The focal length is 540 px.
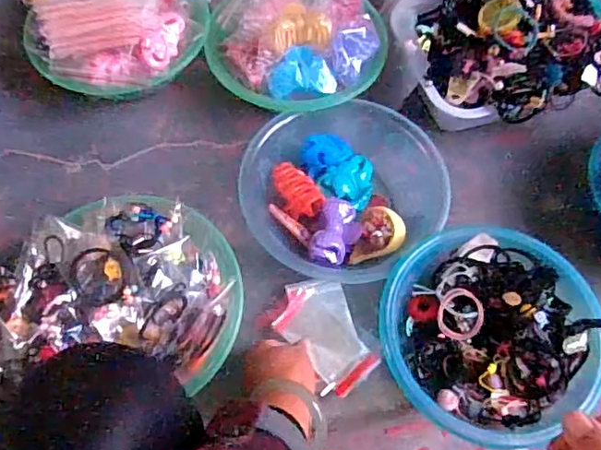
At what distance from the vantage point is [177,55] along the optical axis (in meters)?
0.699

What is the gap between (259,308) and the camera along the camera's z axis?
635mm

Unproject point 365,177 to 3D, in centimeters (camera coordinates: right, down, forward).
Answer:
(8.1, -6.0, 68.3)

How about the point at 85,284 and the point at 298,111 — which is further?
the point at 298,111

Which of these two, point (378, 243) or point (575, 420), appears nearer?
point (575, 420)

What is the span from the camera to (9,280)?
528 millimetres

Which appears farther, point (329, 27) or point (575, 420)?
point (329, 27)

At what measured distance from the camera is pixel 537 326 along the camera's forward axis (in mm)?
559

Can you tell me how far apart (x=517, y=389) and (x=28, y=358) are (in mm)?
486

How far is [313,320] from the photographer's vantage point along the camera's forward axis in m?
0.616

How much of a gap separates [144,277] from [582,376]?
0.445 meters

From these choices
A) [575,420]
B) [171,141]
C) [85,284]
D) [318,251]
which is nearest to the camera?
[575,420]

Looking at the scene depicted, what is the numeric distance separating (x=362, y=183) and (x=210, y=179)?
196 millimetres

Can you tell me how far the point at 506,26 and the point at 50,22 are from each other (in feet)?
1.816

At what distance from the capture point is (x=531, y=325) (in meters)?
0.563

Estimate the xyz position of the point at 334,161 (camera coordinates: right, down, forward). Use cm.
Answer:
(4.2, -7.8, 67.2)

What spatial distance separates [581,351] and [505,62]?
0.349m

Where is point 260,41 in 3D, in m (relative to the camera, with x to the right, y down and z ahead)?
(-0.050, -0.233, 0.687)

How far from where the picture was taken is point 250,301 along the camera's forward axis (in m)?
0.640

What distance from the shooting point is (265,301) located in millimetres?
636

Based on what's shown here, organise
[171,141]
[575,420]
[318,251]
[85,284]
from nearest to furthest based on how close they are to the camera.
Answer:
[575,420], [85,284], [318,251], [171,141]

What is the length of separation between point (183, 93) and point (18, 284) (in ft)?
1.057

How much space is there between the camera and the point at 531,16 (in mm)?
677
